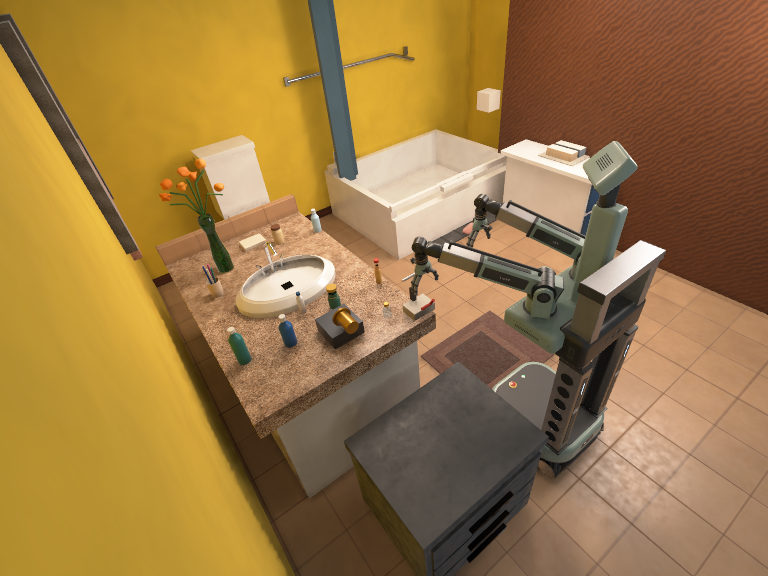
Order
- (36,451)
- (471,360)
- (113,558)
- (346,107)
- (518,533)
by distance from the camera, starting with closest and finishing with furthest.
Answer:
1. (36,451)
2. (113,558)
3. (518,533)
4. (471,360)
5. (346,107)

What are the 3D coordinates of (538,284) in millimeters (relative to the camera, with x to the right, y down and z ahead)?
(654, -15, 1757)

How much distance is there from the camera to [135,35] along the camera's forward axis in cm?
317.9

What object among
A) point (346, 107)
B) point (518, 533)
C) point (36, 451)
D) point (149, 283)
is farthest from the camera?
point (346, 107)

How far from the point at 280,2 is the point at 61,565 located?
437.1 centimetres

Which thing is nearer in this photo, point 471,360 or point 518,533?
point 518,533

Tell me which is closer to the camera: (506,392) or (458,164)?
(506,392)

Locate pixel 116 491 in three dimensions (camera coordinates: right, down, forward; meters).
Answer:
(-0.288, 0.219, 0.447)

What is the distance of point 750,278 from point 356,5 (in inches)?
163.54

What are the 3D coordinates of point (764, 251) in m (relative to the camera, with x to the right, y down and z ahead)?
(2.738, -0.263, 2.986)

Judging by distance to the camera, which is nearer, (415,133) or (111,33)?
(111,33)

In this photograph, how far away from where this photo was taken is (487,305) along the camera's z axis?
352.4 centimetres

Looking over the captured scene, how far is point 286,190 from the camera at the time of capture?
454.2 centimetres

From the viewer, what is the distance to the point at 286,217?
10.328ft

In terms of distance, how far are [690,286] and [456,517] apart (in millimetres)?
3048

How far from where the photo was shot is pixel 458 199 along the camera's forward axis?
4254 mm

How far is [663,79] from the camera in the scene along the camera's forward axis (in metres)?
3.02

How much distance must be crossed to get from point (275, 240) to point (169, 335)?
0.89 meters

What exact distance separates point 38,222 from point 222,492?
0.85 m

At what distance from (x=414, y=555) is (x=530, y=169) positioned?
335.7cm

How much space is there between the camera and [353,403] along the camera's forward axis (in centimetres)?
222.5

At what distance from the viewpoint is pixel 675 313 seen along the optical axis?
324.8 centimetres

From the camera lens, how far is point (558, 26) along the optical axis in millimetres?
3463
